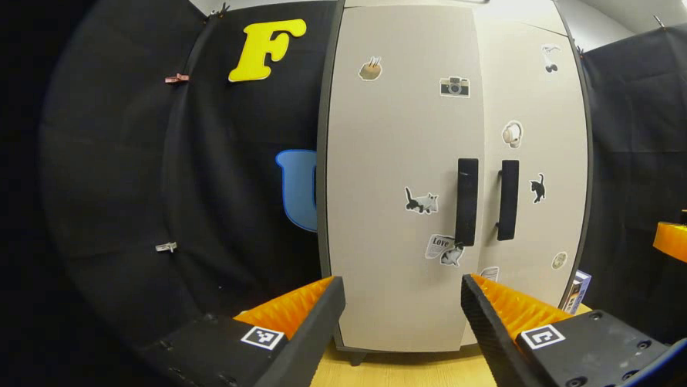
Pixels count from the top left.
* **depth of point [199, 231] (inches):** 34.3
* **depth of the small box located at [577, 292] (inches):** 15.3
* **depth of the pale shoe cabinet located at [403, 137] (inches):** 15.1
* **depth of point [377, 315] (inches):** 17.2
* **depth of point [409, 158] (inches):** 15.2
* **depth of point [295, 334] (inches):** 3.8
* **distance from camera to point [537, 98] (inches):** 12.8
